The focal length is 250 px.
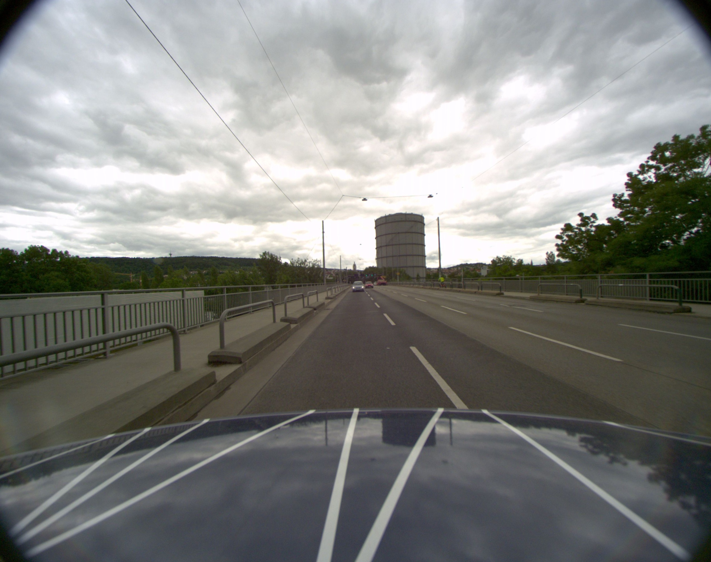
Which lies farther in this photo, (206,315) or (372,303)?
(372,303)

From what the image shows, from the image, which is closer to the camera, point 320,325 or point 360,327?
point 360,327

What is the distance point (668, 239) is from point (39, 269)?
66.7m

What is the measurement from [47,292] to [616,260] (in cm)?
6250

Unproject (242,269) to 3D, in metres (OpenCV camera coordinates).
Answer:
(-19.25, -2.39, 42.12)

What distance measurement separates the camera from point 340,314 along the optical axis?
12.5m

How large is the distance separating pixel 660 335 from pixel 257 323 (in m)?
12.2

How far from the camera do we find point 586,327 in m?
7.74

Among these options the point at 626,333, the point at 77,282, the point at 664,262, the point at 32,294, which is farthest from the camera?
the point at 77,282

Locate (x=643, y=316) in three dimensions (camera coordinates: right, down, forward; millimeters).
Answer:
(10625, 1219, 9270)

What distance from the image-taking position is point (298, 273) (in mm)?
40464

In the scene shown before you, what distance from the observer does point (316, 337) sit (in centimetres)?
763

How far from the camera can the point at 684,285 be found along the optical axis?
39.1 ft

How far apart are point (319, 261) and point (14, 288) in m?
40.7

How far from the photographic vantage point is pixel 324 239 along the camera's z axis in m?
42.8

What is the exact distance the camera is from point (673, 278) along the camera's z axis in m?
12.5

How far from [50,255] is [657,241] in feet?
218

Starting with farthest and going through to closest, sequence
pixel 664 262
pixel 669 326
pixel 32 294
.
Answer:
pixel 32 294
pixel 664 262
pixel 669 326

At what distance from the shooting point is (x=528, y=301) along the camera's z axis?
1553cm

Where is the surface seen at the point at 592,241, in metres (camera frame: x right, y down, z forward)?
(15.28, -2.76, 16.21)

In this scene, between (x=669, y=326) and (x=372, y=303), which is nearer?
(x=669, y=326)

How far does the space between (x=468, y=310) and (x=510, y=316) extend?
2.14 meters

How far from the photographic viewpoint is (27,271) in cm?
3692
